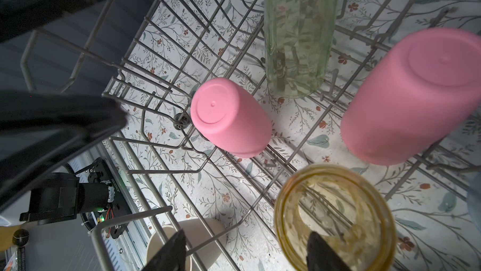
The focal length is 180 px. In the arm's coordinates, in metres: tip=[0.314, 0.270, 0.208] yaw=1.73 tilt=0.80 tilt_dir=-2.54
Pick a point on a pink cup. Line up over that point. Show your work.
Pink cup: at (435, 76)
Going straight down, the gripper lands at: (297, 204)
Gap right in the picture ≈ 0.114 m
Gap up in the picture ≈ 0.089 m
Picture right, in the arm's axes = (cos(yaw), sin(yaw)) = (cos(1.73), sin(1.73)) = (-0.159, 0.987)
Picture up, in the arm's axes = (-sin(yaw), cos(yaw)) = (-0.987, -0.159)
Move = gap right × picture right + gap up × picture up = 0.114 × (-0.159, 0.987) + 0.089 × (-0.987, -0.159) = (-0.106, 0.098) m
New position = tip + move = (0.314, 0.270) + (-0.106, 0.098) = (0.208, 0.368) m
Length of the move = √((-0.106)² + 0.098²) = 0.144 m
Lined up before moving (within 0.02 m)? 0.144 ≥ 0.02, so no
